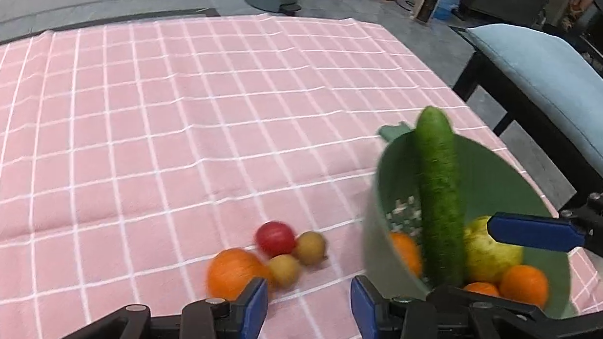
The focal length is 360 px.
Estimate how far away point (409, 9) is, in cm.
206.9
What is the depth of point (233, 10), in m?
1.42
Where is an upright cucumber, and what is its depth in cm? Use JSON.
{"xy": [439, 199], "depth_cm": 27.5}
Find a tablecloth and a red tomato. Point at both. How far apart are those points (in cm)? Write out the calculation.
Tablecloth: at (112, 145), depth ≈ 30.0 cm
Red tomato: at (276, 238), depth ≈ 26.8 cm
Offset across the image ≈ 17.6 cm
Depth offset = 30.0 − 26.8 = 3.2 cm
Total distance = √(offset across the image² + depth offset²) = √(17.6² + 3.2²) = 17.9 cm
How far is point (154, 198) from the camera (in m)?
0.28
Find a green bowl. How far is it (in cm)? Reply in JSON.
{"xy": [498, 165], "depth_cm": 31.8}
